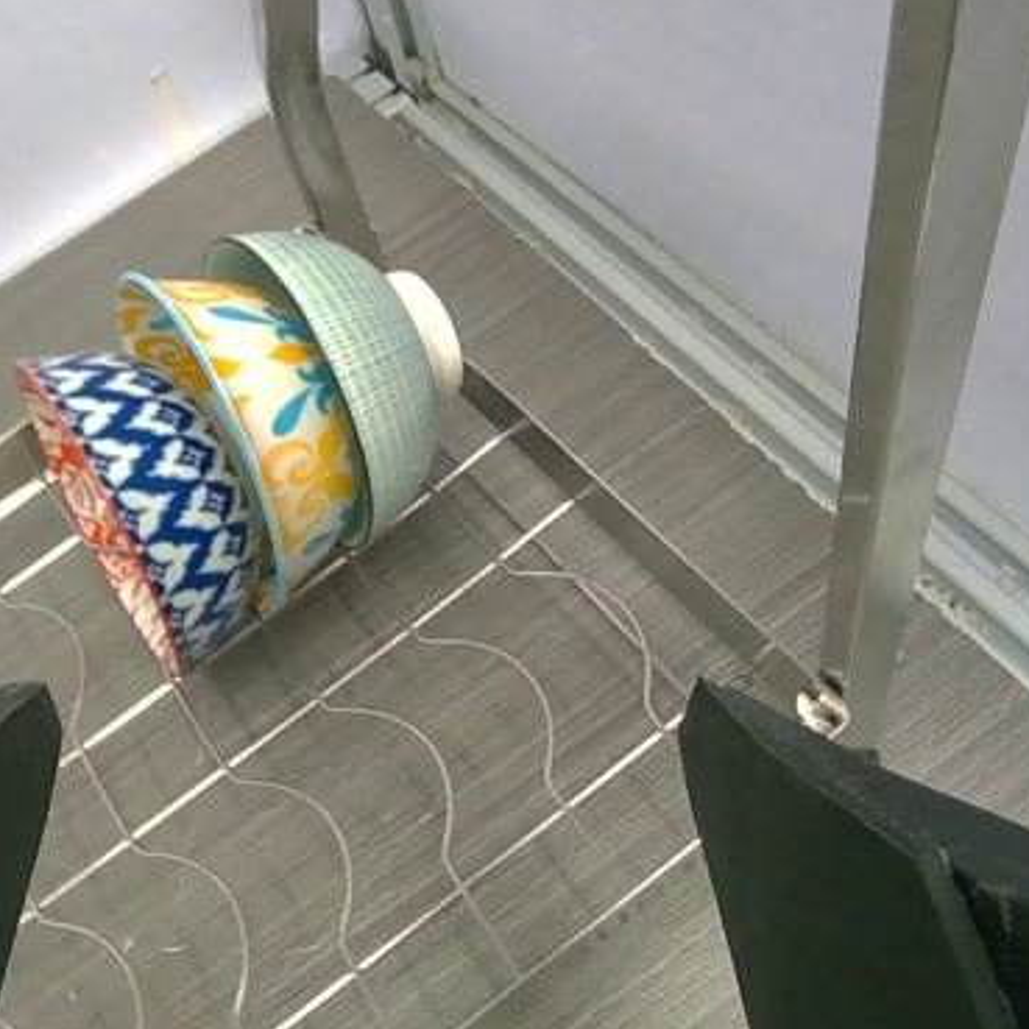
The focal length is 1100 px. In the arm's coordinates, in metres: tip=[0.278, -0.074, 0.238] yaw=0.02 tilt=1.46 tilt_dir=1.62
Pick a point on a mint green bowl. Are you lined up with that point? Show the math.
Mint green bowl: at (361, 327)
Where the gripper would land, going straight down: (592, 1027)
Offset right in the picture: about -0.032 m
Offset up in the picture: about 0.173 m
Picture right, in the arm's axes = (cos(yaw), sin(yaw)) = (cos(0.02), sin(0.02)) = (1.000, 0.020)
Picture up, in the arm's axes = (-sin(yaw), cos(yaw)) = (-0.020, 1.000)
Move = offset right * picture right + offset up * picture up = -0.032 * (1.000, 0.020) + 0.173 * (-0.020, 1.000) = (-0.035, 0.172) m
New position = tip + move = (0.278, -0.074) + (-0.035, 0.172) = (0.243, 0.098) m
Length of the move = sqrt((-0.035)^2 + 0.172^2) = 0.176 m
Lined up (within 0.02 m)? 0.176 >= 0.02, so no
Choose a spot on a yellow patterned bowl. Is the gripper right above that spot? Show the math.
Yellow patterned bowl: at (238, 349)
Where the gripper would land, going straight down: (592, 1027)
Offset right in the picture: about -0.065 m
Offset up in the picture: about 0.162 m
Picture right, in the arm's axes = (cos(yaw), sin(yaw)) = (cos(0.02), sin(0.02)) = (1.000, 0.020)
Picture up, in the arm's axes = (-sin(yaw), cos(yaw)) = (-0.020, 1.000)
Move = offset right * picture right + offset up * picture up = -0.065 * (1.000, 0.020) + 0.162 * (-0.020, 1.000) = (-0.068, 0.161) m
New position = tip + move = (0.278, -0.074) + (-0.068, 0.161) = (0.210, 0.087) m
Length of the move = sqrt((-0.068)^2 + 0.161^2) = 0.175 m
Lined up (within 0.02 m)? 0.175 >= 0.02, so no
